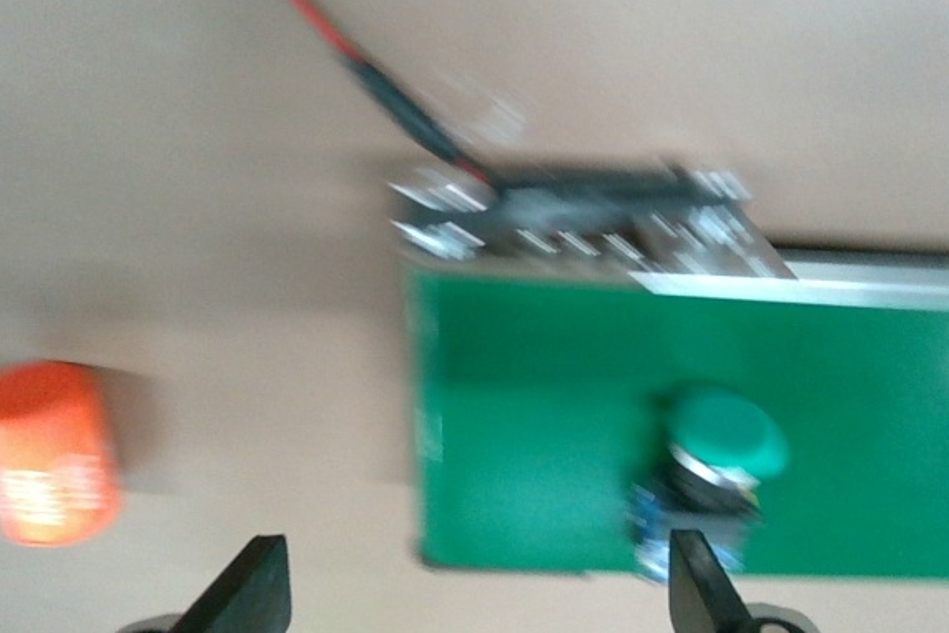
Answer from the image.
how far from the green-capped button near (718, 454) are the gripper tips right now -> The gap is 4.1 inches.
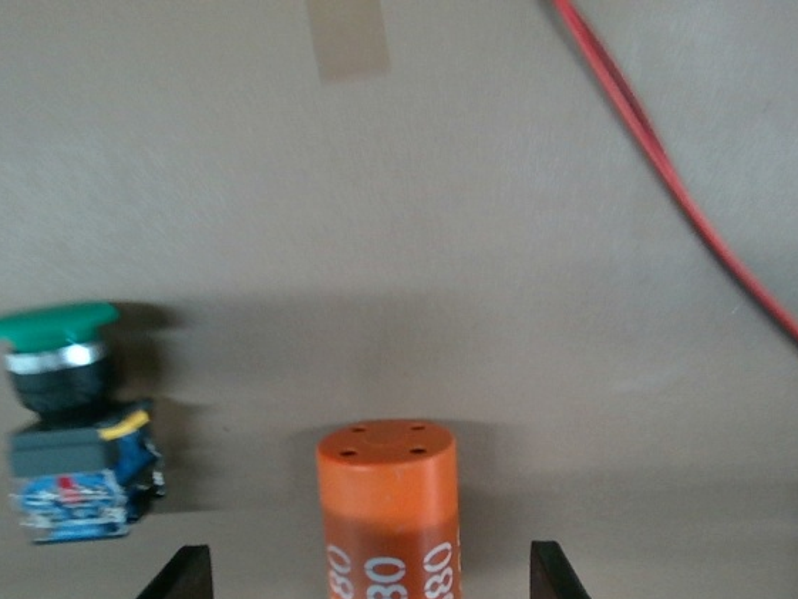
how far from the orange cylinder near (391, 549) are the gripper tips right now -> The gap is 0.4 inches.
